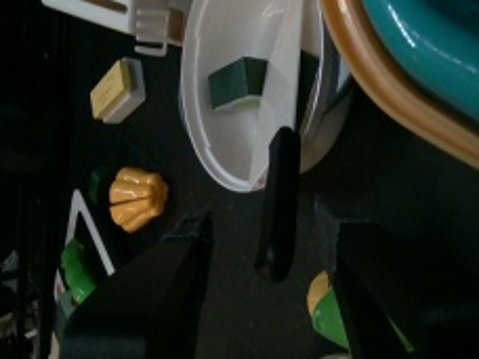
Question: Looking at the picture, what's the actual width of the black handle at 280,206 in mm? No need to be exact.
Answer: approximately 14 mm

Question: Say how far the white bowl at 238,5 is from the black handle at 280,206. Report lengths in mm. No need to be exact.
Answer: approximately 130 mm

Question: Does the white bowl or the black handle at 280,206 sit farther from the camera?
Answer: the white bowl

